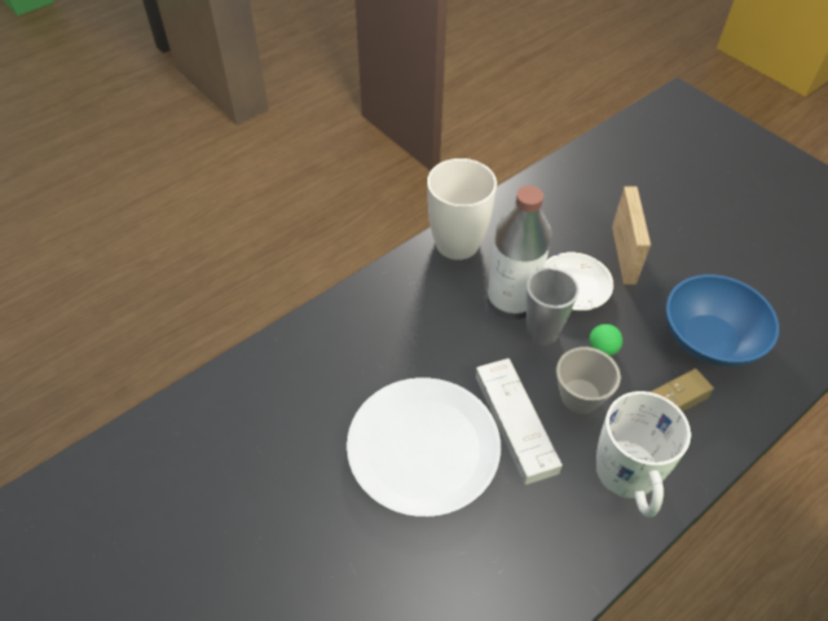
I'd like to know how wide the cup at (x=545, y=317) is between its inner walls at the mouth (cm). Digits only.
6
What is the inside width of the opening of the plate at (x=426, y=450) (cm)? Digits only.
17
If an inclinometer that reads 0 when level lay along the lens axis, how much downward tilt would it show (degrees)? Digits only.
52
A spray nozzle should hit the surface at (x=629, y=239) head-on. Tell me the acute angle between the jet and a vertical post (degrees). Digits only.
89
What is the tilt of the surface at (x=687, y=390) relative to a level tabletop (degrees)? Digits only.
0
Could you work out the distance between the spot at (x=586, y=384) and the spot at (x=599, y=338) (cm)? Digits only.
6
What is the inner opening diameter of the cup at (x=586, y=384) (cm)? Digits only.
7
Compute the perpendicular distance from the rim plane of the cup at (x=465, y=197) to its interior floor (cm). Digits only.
11
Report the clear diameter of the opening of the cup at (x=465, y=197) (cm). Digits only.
9
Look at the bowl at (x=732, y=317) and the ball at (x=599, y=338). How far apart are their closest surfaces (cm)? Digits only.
6
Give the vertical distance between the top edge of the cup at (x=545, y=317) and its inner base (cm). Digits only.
9
